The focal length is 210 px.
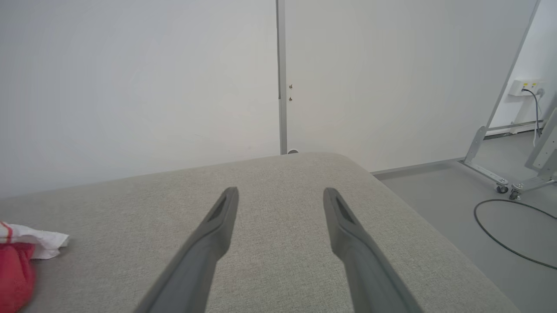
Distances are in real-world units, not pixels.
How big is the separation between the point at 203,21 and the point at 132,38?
0.157 m

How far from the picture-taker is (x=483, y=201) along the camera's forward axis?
86.0 centimetres

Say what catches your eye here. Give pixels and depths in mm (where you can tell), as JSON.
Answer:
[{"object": "white wall", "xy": [131, 86], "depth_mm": 505}, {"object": "garment", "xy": [15, 269]}, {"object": "grey floor", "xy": [435, 196], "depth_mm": 907}, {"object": "looped cable", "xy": [502, 244]}]

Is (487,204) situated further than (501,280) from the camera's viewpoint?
Yes

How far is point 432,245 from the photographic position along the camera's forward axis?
0.283 metres

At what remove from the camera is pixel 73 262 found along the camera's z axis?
0.810 ft

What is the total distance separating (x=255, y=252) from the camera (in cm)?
26.4

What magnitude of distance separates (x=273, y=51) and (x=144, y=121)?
374 millimetres

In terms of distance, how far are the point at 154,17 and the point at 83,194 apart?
386 millimetres

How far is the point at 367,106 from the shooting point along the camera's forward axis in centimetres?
74.8

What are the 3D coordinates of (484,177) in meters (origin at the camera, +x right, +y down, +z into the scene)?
(0.983, 0.102, 1.005)

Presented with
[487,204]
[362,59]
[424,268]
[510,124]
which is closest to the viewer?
[424,268]

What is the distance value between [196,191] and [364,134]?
65.0 cm

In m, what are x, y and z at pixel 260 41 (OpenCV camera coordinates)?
(-0.043, -0.283, 0.532)

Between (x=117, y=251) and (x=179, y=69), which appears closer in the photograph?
(x=117, y=251)

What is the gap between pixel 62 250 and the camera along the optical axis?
0.861 ft

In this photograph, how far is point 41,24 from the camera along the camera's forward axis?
0.404m

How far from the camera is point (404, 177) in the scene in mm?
1044
